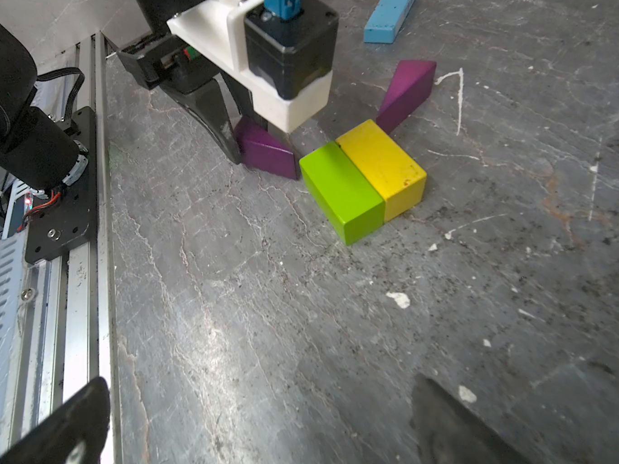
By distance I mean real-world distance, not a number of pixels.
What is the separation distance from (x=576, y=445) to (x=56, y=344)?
0.319 metres

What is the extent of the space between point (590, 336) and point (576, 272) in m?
0.032

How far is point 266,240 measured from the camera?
0.745 feet

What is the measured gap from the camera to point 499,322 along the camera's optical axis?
0.181m

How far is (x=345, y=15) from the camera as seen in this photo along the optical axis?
13.26 inches

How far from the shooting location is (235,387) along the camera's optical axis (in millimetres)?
185

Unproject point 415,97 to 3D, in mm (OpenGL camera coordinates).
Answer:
(79, 98, -245)

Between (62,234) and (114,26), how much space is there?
1.356 ft

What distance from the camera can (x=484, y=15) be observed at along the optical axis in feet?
0.961

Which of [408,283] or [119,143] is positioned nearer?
[408,283]

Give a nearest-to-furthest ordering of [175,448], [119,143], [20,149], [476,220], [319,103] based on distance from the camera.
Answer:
1. [319,103]
2. [175,448]
3. [476,220]
4. [20,149]
5. [119,143]

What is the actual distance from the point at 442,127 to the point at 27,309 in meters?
0.366

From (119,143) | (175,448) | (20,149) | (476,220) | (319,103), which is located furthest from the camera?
(119,143)

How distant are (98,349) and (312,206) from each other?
188 mm

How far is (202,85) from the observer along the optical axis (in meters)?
0.187

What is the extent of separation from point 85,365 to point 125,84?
330 millimetres

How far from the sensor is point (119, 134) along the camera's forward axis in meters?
0.322

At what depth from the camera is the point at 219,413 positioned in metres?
0.180

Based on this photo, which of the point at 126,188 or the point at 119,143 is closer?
the point at 126,188

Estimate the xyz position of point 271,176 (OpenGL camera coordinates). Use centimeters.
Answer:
(-3.4, 4.3, -25.3)

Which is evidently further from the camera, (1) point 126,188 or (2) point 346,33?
(2) point 346,33

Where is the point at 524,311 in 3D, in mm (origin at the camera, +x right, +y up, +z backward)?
(112, -39, -182)

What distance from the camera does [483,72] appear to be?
0.864 ft
